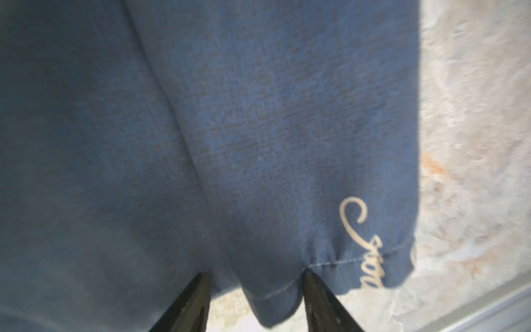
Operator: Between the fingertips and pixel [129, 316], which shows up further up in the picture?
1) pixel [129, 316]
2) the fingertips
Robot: 2) the fingertips
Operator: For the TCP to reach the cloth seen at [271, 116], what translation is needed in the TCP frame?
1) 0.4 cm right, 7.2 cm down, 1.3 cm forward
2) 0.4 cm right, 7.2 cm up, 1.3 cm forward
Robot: 2) 0.4 cm right, 7.2 cm up, 1.3 cm forward
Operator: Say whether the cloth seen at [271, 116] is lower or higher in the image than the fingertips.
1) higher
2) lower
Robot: 1) higher
